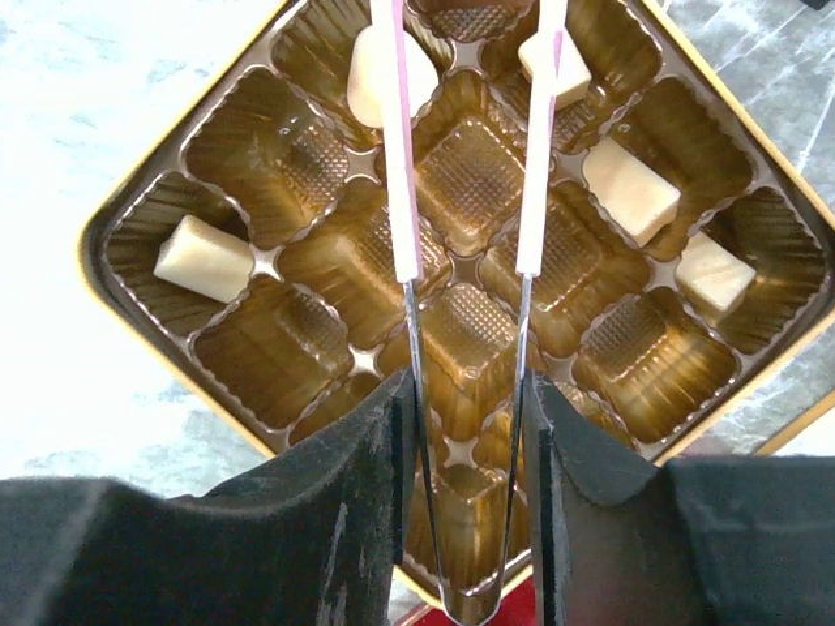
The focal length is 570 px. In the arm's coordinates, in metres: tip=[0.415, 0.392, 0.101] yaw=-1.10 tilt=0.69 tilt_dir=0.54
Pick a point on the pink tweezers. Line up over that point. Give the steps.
Pink tweezers: pixel (398, 194)
Spot straight below the gripper: (489, 328)
Error right in the image: about -0.016 m
Error up in the image: about 0.048 m
Image right, in the arm's axes = (cos(yaw), sin(yaw)) = (cos(-1.10), sin(-1.10)) = (0.454, -0.891)
Image up, in the arm's axes = (-sin(yaw), cos(yaw)) = (0.891, 0.454)
Move = error right * image right + error up * image up = -0.016 * (0.454, -0.891) + 0.048 * (0.891, 0.454) = (0.036, 0.036) m
Goal = tip + move = (0.415, 0.392) + (0.036, 0.036) = (0.451, 0.428) m
Length of the move = sqrt(0.036^2 + 0.036^2) = 0.051 m
Lined up already (within 0.02 m)? 0.051 >= 0.02, so no
